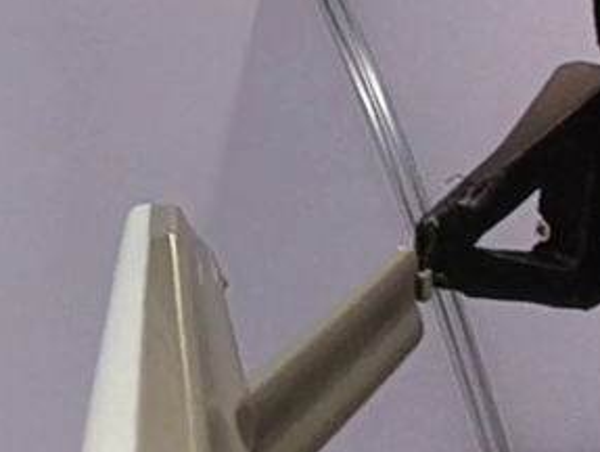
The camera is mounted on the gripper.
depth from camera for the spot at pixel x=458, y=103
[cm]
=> 90.2 cm
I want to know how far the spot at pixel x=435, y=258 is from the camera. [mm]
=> 154 mm
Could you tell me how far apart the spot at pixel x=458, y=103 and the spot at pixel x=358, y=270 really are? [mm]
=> 252 mm
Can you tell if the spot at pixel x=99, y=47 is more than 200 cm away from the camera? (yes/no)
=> no
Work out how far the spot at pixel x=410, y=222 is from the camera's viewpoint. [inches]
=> 39.0 in
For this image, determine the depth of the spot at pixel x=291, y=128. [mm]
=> 922 mm
